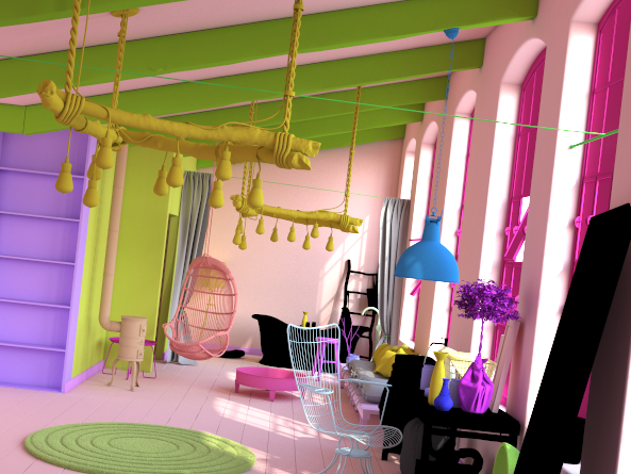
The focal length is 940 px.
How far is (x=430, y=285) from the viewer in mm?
11191

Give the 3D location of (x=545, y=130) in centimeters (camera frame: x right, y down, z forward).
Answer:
(165, -76, 683)

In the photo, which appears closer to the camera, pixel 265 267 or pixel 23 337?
pixel 23 337

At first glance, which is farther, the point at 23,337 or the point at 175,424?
the point at 23,337

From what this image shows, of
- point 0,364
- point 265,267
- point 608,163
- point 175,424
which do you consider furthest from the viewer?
point 265,267

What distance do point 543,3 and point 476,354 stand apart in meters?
3.12

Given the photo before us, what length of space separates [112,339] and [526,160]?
6.07m

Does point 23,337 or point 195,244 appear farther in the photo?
point 195,244

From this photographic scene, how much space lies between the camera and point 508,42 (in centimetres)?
843

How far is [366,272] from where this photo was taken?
51.5 feet

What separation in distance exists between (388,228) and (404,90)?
2816mm

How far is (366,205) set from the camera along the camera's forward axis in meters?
15.7

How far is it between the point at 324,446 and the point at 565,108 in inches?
159

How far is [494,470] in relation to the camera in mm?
6245

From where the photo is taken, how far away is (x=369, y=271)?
51.5 ft

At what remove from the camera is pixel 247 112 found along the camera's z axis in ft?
37.5

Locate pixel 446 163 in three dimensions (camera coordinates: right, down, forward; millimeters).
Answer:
(1526, -855, 11050)

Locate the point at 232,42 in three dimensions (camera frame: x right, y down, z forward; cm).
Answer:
(-65, -152, 739)

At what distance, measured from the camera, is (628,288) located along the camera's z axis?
4852 mm

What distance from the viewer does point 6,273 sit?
10333 mm

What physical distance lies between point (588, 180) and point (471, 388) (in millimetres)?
1633

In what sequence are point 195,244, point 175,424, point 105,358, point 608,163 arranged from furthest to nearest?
point 195,244, point 105,358, point 175,424, point 608,163

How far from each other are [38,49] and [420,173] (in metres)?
7.27
